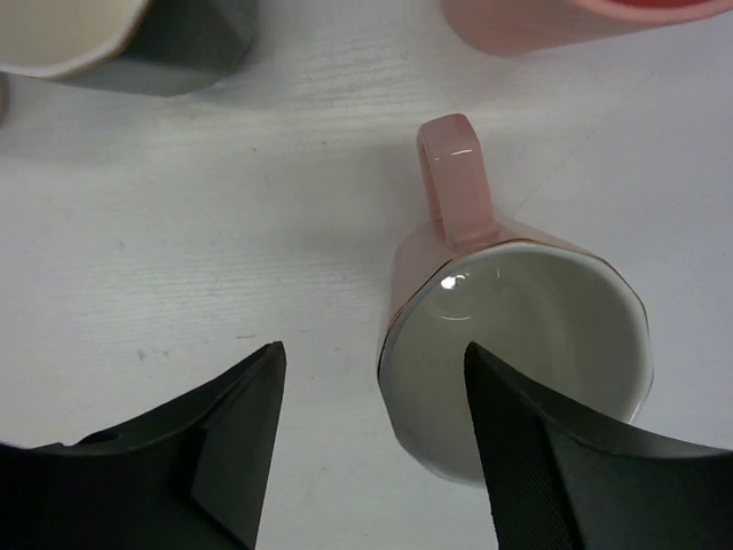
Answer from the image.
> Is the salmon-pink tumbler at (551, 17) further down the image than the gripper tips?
No
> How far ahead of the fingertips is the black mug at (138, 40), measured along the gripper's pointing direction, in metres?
Approximately 0.037 metres
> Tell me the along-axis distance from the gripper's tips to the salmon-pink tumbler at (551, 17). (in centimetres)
Approximately 4.6 centimetres
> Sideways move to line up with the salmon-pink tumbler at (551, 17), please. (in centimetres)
4.7 centimetres to the right
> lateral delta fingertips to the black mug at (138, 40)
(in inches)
2.3 inches to the left
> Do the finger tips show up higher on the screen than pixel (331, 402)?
Yes
